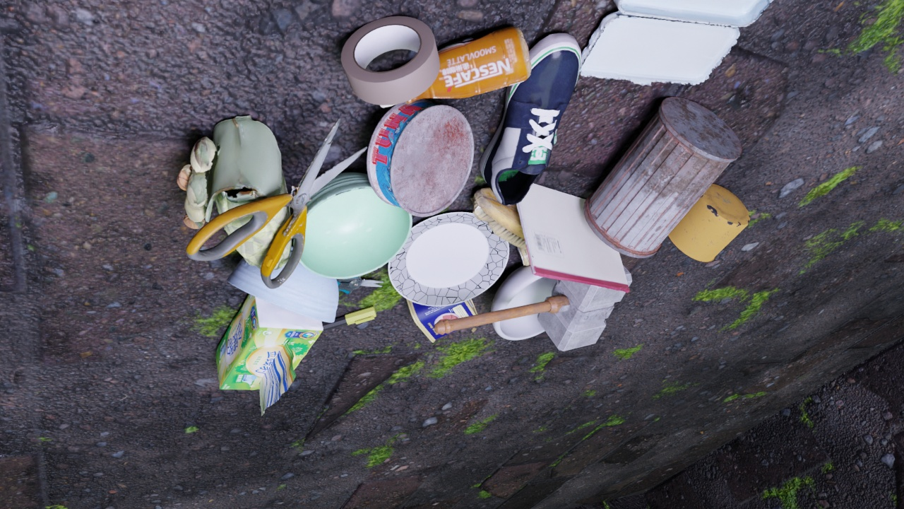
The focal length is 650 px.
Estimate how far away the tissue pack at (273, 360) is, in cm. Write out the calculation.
Edge pixels: (314, 319), (262, 414)
Actual span ≈ 16.7 cm
Span in pixels = √((314 - 262)² + (414 - 319)²) = 108 px
Depth = focal length × actual span / span in pixels = 650 × 16.7 / 108 = 100.5 cm
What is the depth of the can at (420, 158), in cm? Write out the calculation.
Edge pixels: (422, 100), (422, 217)
Actual span ≈ 13.6 cm
Span in pixels = 217 - 100 = 117 px
Depth = focal length × actual span / span in pixels = 650 × 13.6 / 117 = 75.6 cm
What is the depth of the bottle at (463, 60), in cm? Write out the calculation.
Edge pixels: (409, 100), (529, 60)
Actual span ≈ 13.7 cm
Span in pixels = √((529 - 409)² + (100 - 60)²) = 126 px
Depth = focal length × actual span / span in pixels = 650 × 13.7 / 126 = 70.7 cm
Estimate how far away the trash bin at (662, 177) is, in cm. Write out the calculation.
Edge pixels: (714, 113), (602, 241)
Actual span ≈ 24.0 cm
Span in pixels = √((714 - 602)² + (241 - 113)²) = 170 px
Depth = focal length × actual span / span in pixels = 650 × 24.0 / 170 = 91.8 cm
